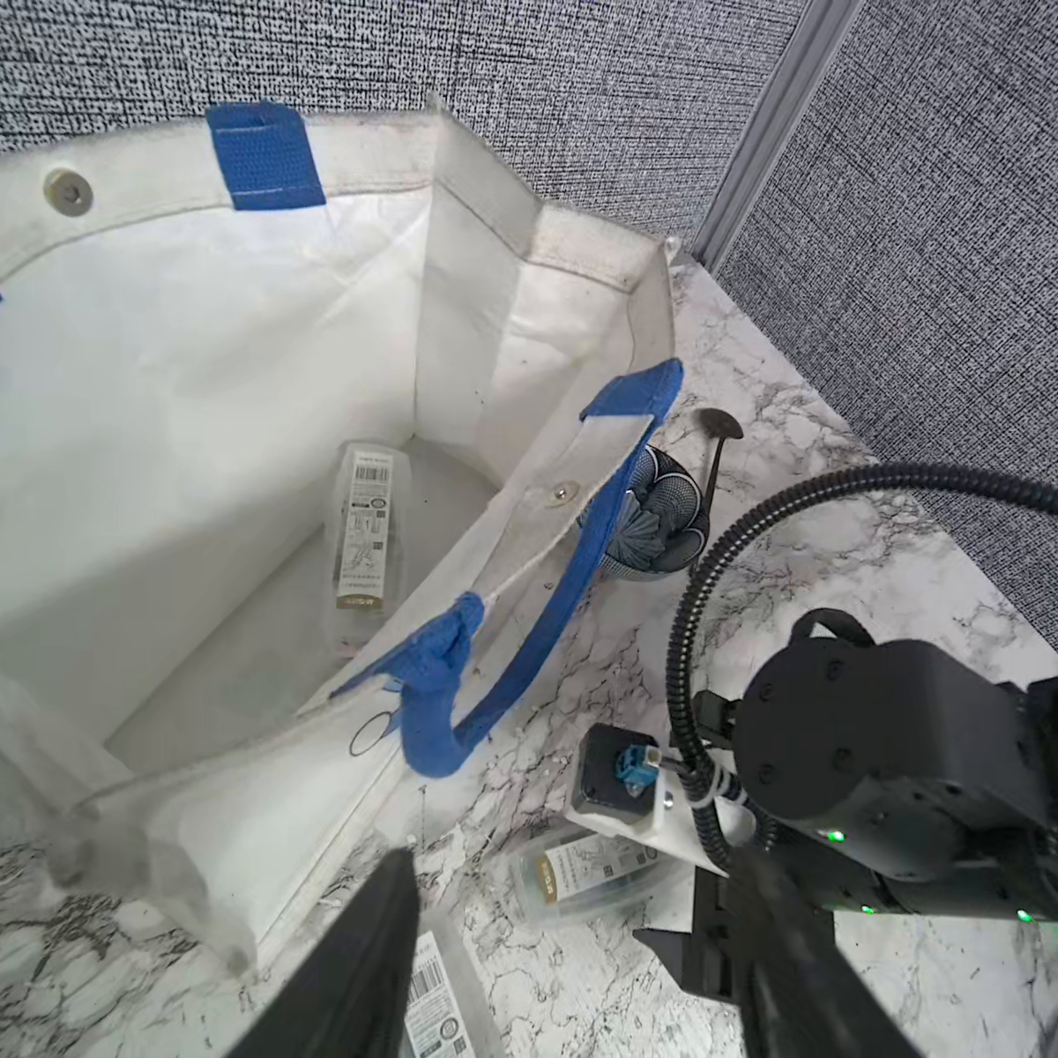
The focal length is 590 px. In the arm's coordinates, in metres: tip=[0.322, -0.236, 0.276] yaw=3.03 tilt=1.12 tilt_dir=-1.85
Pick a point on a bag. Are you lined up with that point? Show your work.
Bag: at (48, 380)
Spot straight below the gripper: (394, 956)
Error right in the image ≈ -0.171 m
Error up in the image ≈ 0.163 m
Image right, in the arm's axes = (cos(yaw), sin(yaw)) = (cos(3.03), sin(3.03)) = (-0.994, 0.111)
Image up, in the arm's axes = (-sin(yaw), cos(yaw)) = (-0.111, -0.994)
Move = error right × image right + error up × image up = -0.171 × (-0.994, 0.111) + 0.163 × (-0.111, -0.994) = (0.152, -0.181) m
Target = tip + move = (0.322, -0.236) + (0.152, -0.181) = (0.474, -0.417) m
Length of the move = √(0.152² + (-0.181)²) = 0.236 m
Lined up (within 0.02 m)? 0.236 ≥ 0.02, so no
